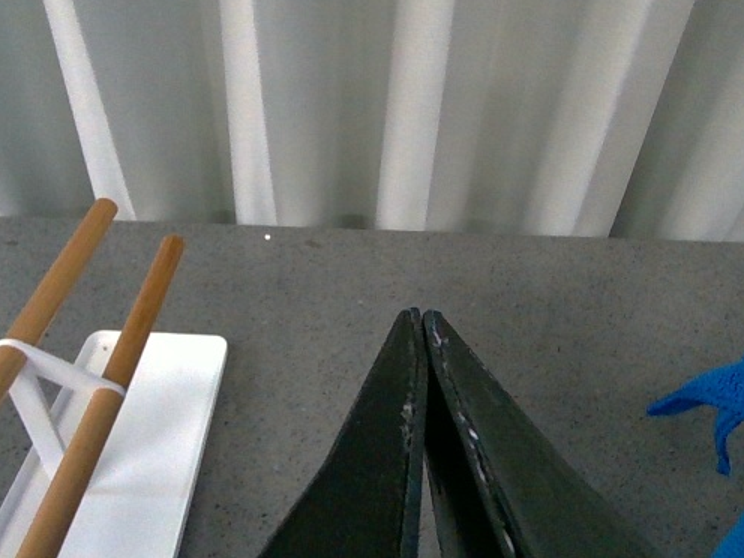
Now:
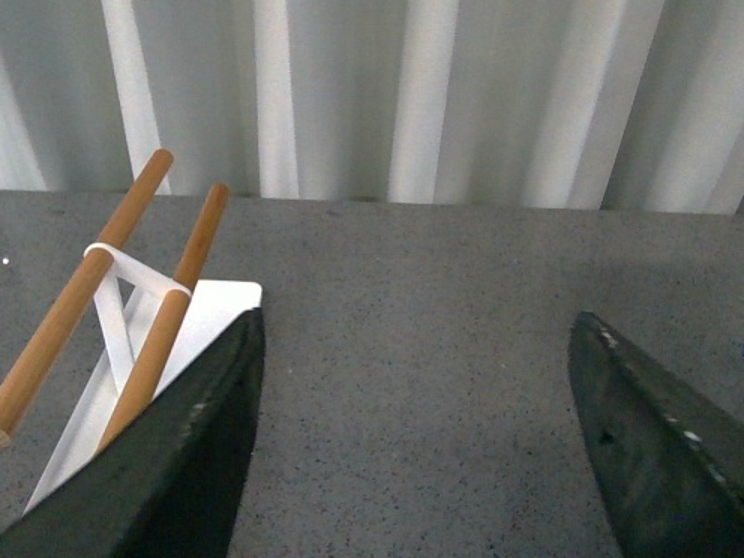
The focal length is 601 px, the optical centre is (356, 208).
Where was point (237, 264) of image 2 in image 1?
[203, 309]
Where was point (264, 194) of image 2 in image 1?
[239, 219]
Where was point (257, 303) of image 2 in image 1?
[220, 363]
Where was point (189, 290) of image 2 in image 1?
[121, 385]
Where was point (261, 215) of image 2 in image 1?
[234, 246]
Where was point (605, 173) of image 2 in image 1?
[616, 198]
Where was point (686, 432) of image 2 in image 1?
on the gripper
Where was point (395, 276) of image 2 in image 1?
[379, 324]
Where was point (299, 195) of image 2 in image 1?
[277, 222]
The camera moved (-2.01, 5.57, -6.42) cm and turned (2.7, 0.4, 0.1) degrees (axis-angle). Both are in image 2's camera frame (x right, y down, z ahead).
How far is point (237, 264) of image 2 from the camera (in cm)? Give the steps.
Match in image 1: (203, 309)
Lens distortion: small
Without the rotation = (203, 309) rotated by (-2.7, -0.4, -0.1) degrees = (197, 339)
Parallax in y = 339 - 264 = 75 px
Pixels from centre = 339 - 208 = 131 px
Depth = (focal length * move down - pixels from centre * move ahead) / parallax = (601 * 5.57 - 131 * (-6.42)) / 75 = (3347.57 - (-841.02)) / 75 = 4188.59 / 75 = 55.8 cm
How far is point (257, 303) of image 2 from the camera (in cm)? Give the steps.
Match in image 1: (220, 363)
Lens distortion: small
Without the rotation = (220, 363) rotated by (-2.7, -0.4, -0.1) degrees = (214, 394)
Parallax in y = 394 - 303 = 91 px
Pixels from centre = 394 - 208 = 186 px
Depth = (focal length * move down - pixels from centre * move ahead) / parallax = (601 * 5.57 - 186 * (-6.42)) / 91 = (3347.57 - (-1194.12)) / 91 = 4541.69 / 91 = 49.9 cm
